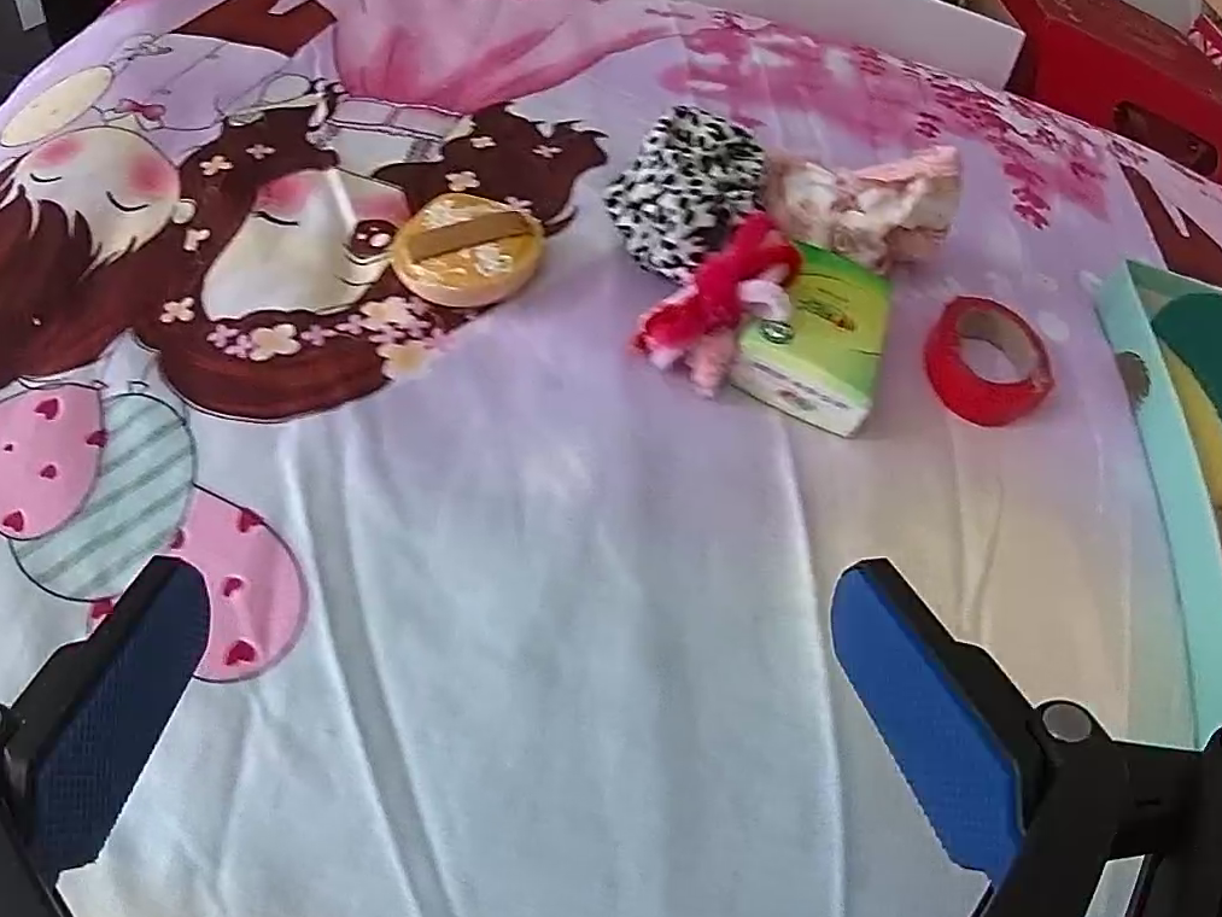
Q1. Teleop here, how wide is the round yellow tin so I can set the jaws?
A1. 51 mm

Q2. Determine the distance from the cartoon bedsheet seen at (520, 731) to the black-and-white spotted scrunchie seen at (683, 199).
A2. It's about 164 mm.

